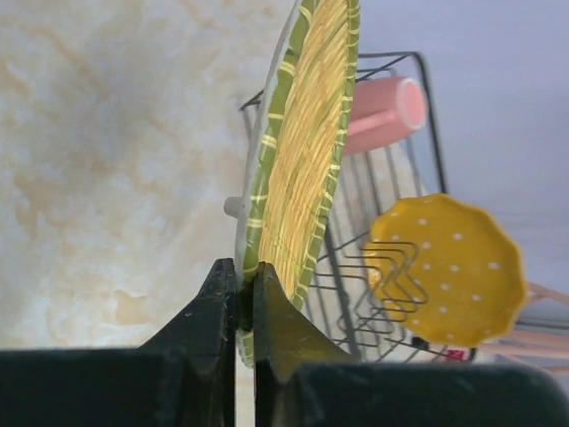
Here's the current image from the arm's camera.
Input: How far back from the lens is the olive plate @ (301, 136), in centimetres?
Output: 19.4 cm
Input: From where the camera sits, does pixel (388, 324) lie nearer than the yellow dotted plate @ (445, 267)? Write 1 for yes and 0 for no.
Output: 0
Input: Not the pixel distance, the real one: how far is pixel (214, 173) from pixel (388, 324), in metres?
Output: 0.371 m
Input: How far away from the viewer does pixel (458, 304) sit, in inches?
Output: 21.8 in
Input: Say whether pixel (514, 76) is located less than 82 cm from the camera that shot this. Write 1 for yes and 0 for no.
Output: 1
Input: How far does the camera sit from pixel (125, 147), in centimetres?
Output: 37.8 cm
